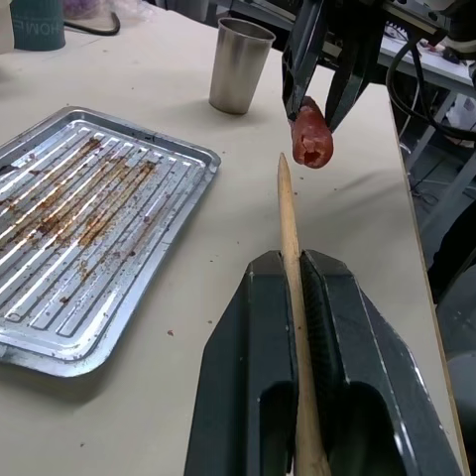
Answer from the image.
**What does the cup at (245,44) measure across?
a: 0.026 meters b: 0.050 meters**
b

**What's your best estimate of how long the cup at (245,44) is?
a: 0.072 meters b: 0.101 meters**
b

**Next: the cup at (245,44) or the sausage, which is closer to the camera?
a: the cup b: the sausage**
b

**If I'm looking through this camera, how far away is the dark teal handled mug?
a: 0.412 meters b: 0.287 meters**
a

